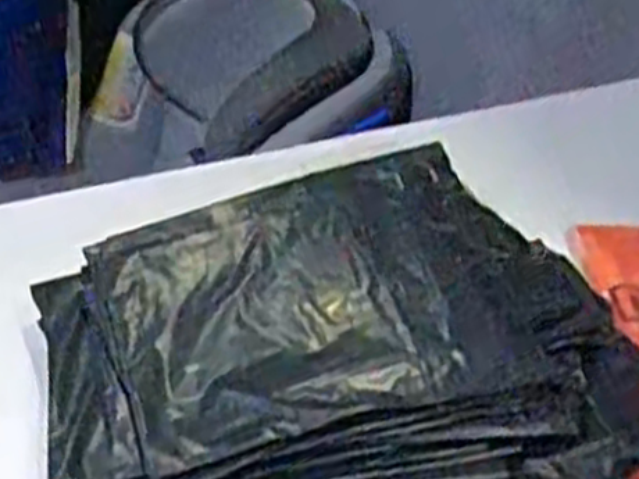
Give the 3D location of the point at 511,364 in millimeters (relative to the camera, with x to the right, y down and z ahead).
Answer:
(88, 57, 474)

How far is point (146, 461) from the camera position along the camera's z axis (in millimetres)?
432

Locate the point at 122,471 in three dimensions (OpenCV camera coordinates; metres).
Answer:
(-0.086, 0.101, 0.441)

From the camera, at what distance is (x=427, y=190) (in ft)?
1.837

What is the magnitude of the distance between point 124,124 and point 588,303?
1014mm

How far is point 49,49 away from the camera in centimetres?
133.6

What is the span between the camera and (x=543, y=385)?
0.472 metres

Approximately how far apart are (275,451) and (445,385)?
0.270 feet

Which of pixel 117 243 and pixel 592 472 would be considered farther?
pixel 117 243

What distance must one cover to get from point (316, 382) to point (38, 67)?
1.014 metres

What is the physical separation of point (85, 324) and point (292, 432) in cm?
12.2

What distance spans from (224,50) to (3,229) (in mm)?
808

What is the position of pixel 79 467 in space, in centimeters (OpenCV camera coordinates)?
(-10.4, 9.9, 43.9)

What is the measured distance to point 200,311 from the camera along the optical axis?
1.623 ft

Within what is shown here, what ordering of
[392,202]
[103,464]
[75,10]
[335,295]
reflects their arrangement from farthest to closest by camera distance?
[75,10] → [392,202] → [335,295] → [103,464]

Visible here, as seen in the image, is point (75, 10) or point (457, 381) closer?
point (457, 381)

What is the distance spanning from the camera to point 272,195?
549mm

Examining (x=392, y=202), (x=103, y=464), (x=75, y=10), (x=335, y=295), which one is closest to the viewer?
(x=103, y=464)

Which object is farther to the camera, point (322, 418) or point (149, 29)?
point (149, 29)

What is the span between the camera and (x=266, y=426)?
442 mm

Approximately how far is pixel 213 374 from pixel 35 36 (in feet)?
3.159

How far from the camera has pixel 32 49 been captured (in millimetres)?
1324

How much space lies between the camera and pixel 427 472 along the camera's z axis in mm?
441
